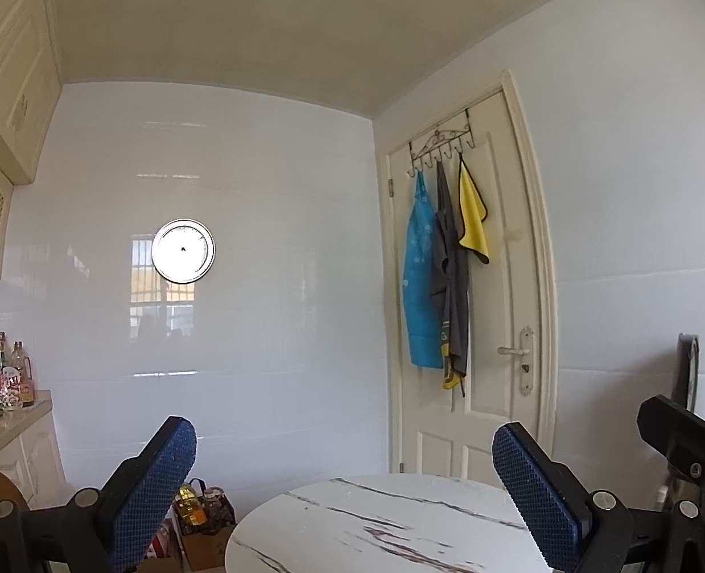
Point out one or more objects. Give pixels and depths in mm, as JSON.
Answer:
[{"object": "white door", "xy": [478, 321], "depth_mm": 1289}, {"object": "round white marble-patterned table", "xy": [387, 560], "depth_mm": 308}]

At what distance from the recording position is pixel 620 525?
0.184ft

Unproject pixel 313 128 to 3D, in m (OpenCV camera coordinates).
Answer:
(-0.212, -0.880, 1.842)

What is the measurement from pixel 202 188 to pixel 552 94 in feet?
4.919

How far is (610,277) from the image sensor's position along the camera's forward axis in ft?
2.716

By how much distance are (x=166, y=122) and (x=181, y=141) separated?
5.69 inches

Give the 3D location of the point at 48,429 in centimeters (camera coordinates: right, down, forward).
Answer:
(-116.7, 50.9, 90.3)

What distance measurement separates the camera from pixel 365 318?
1855 mm

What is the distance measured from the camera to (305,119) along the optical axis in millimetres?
1827

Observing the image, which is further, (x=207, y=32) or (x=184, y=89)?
(x=184, y=89)

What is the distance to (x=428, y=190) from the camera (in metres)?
1.554

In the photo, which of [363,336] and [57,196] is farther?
[363,336]

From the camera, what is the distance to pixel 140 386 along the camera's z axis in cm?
128.2

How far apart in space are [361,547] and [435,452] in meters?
1.244

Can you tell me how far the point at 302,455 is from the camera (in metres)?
1.596

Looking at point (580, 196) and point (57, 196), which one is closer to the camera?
point (580, 196)

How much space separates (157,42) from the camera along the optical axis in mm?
1169

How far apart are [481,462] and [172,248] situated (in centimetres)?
157.0
